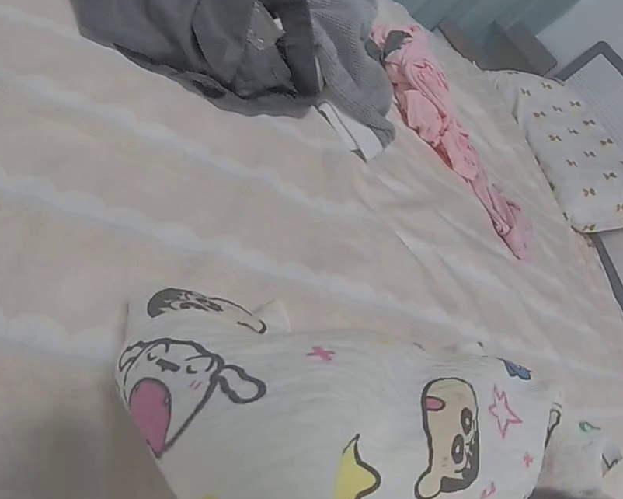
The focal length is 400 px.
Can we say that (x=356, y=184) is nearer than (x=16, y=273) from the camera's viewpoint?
No

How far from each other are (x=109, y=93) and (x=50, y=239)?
0.418 ft

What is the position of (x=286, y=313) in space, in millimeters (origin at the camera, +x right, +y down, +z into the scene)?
(-15, 38, 238)

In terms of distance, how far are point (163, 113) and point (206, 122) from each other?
0.114 ft

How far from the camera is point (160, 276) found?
20.7cm

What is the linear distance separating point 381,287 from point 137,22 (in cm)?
28.0

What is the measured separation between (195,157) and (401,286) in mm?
192

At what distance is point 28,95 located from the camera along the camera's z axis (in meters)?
0.211

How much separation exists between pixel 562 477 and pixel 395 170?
0.357m

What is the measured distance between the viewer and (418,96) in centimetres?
56.6

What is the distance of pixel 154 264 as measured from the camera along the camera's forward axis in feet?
0.684

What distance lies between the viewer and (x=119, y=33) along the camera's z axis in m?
0.275

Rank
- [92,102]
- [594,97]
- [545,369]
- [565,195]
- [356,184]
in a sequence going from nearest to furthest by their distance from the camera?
[92,102]
[356,184]
[545,369]
[565,195]
[594,97]

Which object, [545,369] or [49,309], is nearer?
[49,309]

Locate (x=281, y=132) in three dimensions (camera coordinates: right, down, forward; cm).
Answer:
(-2.6, -10.3, 35.1)

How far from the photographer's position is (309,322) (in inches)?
9.70

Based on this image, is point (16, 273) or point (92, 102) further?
point (92, 102)

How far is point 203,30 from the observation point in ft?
0.920

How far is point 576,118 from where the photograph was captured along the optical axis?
1.205 meters

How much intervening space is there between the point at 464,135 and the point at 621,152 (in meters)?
0.909

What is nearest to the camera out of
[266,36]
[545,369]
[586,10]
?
[266,36]

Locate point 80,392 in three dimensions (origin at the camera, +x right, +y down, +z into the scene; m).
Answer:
(-0.097, 0.058, 0.147)

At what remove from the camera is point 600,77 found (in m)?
1.288
